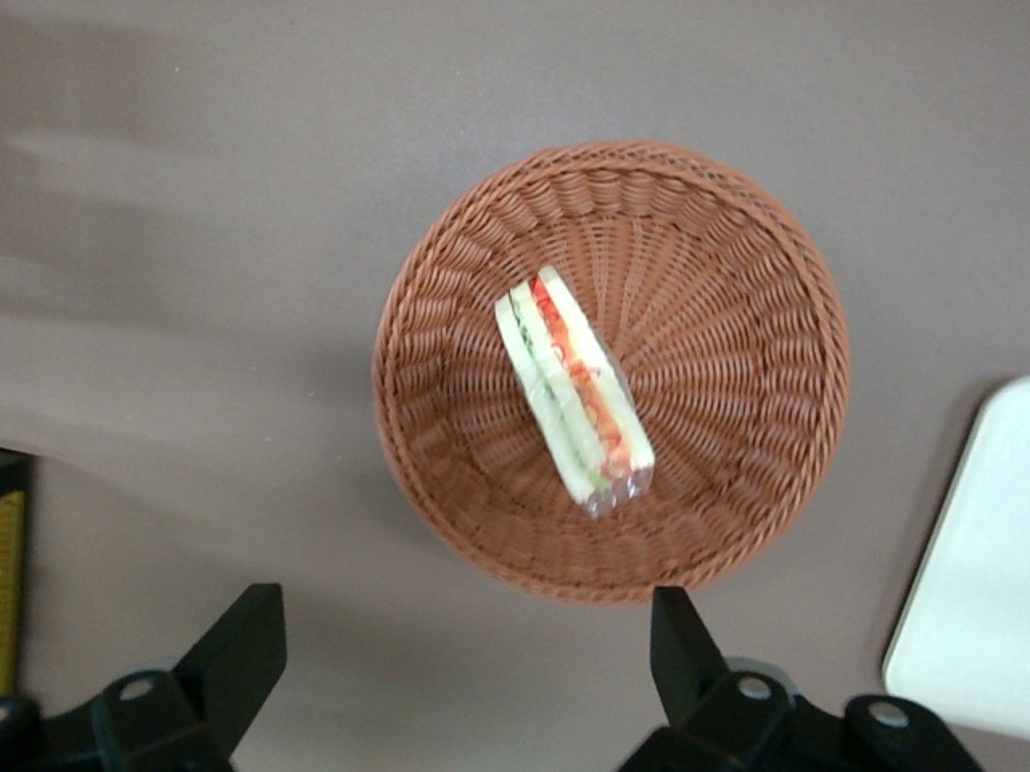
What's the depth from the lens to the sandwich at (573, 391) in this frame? 34.6cm.
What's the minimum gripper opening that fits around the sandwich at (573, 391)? 5.3cm.
